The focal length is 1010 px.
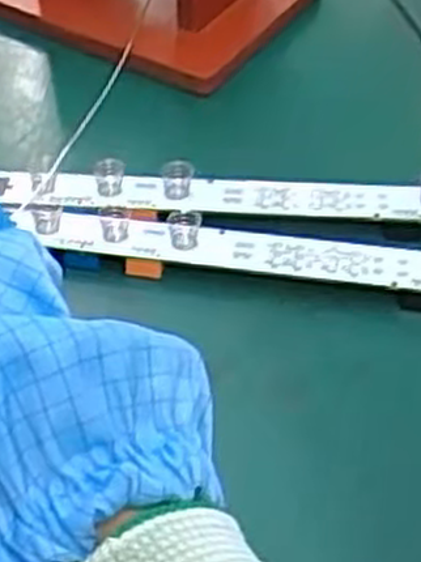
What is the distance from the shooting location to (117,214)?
14.41 inches

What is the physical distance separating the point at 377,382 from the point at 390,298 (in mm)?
32

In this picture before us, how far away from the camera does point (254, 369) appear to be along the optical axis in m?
0.324

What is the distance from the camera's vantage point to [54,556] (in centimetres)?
18.5

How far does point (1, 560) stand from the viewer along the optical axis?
0.189 meters

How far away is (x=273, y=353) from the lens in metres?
0.327

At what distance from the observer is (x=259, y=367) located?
0.324 metres

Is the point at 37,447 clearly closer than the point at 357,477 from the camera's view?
Yes

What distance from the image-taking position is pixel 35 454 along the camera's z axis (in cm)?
19.1

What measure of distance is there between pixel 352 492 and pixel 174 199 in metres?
0.125

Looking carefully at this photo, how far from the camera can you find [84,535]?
0.186 metres

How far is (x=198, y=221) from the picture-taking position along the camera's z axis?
36.2 centimetres

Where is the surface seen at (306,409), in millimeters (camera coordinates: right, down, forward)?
(29, 40, 319)

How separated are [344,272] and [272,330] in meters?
0.034

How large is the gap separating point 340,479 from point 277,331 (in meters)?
0.053

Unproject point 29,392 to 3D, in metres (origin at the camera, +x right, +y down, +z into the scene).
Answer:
(-0.034, 0.021, 0.189)

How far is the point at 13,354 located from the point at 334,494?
14.5 centimetres

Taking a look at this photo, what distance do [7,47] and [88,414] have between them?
0.997 ft

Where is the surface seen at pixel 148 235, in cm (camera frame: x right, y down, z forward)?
(-2.2, -1.6, 36.0)

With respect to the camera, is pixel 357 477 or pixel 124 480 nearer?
pixel 124 480
